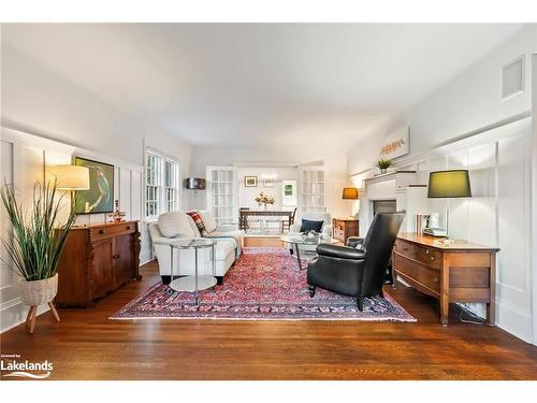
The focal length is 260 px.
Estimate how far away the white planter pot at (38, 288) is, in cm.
216.6
